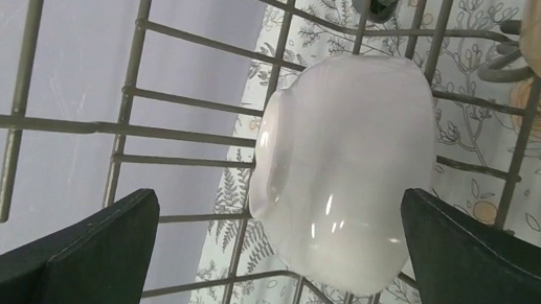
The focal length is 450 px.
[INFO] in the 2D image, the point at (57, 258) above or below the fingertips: below
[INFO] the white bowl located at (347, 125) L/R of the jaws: right
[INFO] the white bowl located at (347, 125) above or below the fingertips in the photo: above
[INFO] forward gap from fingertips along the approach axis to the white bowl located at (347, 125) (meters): 0.031
